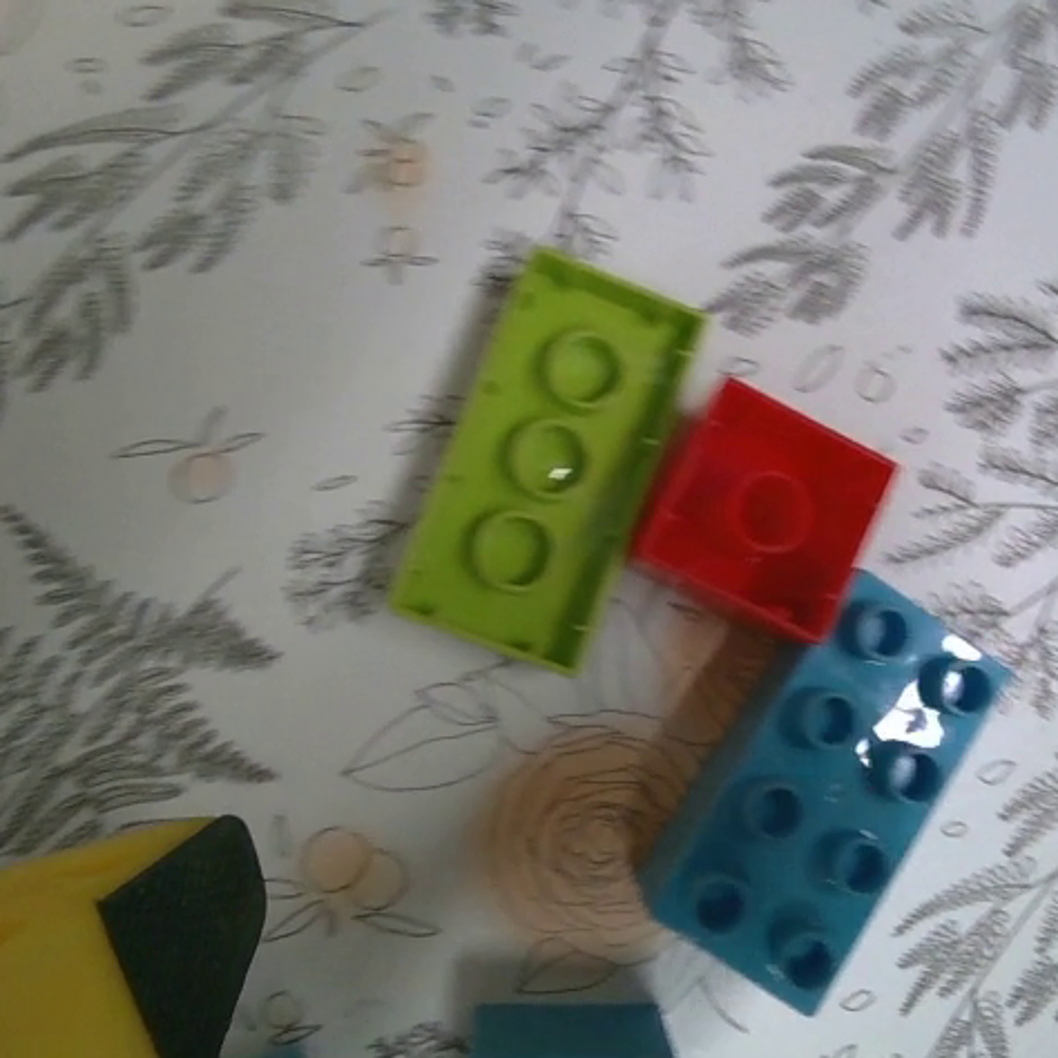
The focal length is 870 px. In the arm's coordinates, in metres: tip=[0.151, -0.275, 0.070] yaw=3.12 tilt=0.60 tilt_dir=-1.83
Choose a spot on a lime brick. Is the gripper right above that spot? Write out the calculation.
Lime brick: at (547, 458)
Where the gripper would land: (622, 780)
Error right in the picture ~ -0.013 m
Error up in the picture ~ 0.054 m
Picture right, in the arm's axes = (cos(yaw), sin(yaw)) = (cos(3.12), sin(3.12)) = (-1.000, 0.022)
Picture up, in the arm's axes = (-sin(yaw), cos(yaw)) = (-0.022, -1.000)
Move = error right * picture right + error up * picture up = -0.013 * (-1.000, 0.022) + 0.054 * (-0.022, -1.000) = (0.012, -0.054) m
Target = tip + move = (0.151, -0.275) + (0.012, -0.054) = (0.163, -0.329) m
Length of the move = sqrt(0.012**2 + (-0.054)**2) = 0.055 m
Lined up (within 0.02 m)? 0.055 >= 0.02, so no
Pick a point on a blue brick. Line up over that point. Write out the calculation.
Blue brick: at (831, 786)
Where the gripper would land: (622, 780)
Error right in the picture ~ 0.031 m
Error up in the picture ~ 0.001 m
Picture right, in the arm's axes = (cos(yaw), sin(yaw)) = (cos(3.12), sin(3.12)) = (-1.000, 0.022)
Picture up, in the arm's axes = (-sin(yaw), cos(yaw)) = (-0.022, -1.000)
Move = error right * picture right + error up * picture up = 0.031 * (-1.000, 0.022) + 0.001 * (-0.022, -1.000) = (-0.031, 0.000) m
Target = tip + move = (0.151, -0.275) + (-0.031, 0.000) = (0.120, -0.275) m
Length of the move = sqrt((-0.031)**2 + 0.000**2) = 0.031 m
Lined up before moving (within 0.02 m)? 0.031 >= 0.02, so no
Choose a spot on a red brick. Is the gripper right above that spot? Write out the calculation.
Red brick: at (764, 510)
Where the gripper would land: (622, 780)
Error right in the picture ~ 0.020 m
Error up in the picture ~ 0.043 m
Picture right, in the arm's axes = (cos(yaw), sin(yaw)) = (cos(3.12), sin(3.12)) = (-1.000, 0.022)
Picture up, in the arm's axes = (-sin(yaw), cos(yaw)) = (-0.022, -1.000)
Move = error right * picture right + error up * picture up = 0.020 * (-1.000, 0.022) + 0.043 * (-0.022, -1.000) = (-0.021, -0.043) m
Target = tip + move = (0.151, -0.275) + (-0.021, -0.043) = (0.130, -0.318) m
Length of the move = sqrt((-0.021)**2 + (-0.043)**2) = 0.048 m
Lined up (within 0.02 m)? 0.048 >= 0.02, so no
